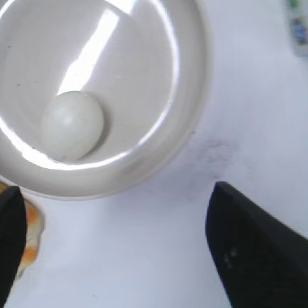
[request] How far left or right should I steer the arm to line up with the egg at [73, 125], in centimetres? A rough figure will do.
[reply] Estimate: 3 cm left.
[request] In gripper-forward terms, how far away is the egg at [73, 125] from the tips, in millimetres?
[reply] Around 140 mm forward.
